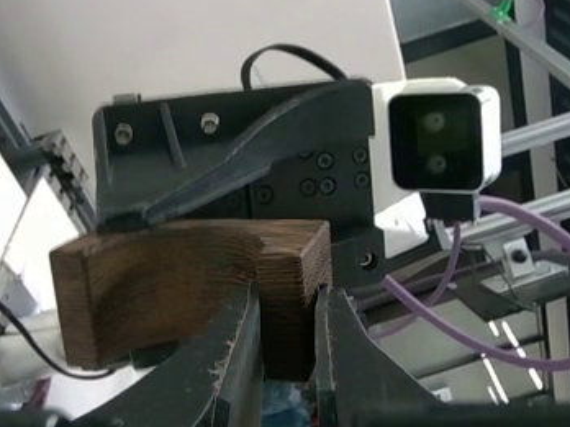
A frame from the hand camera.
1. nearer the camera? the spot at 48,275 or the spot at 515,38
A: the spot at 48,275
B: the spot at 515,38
A
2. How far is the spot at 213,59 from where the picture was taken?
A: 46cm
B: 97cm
B
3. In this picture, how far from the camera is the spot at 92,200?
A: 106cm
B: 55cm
A
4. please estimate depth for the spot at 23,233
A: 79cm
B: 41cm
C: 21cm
A
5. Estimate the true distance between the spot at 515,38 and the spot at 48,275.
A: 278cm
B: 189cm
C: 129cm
C
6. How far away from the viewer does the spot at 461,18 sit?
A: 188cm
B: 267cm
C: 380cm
C
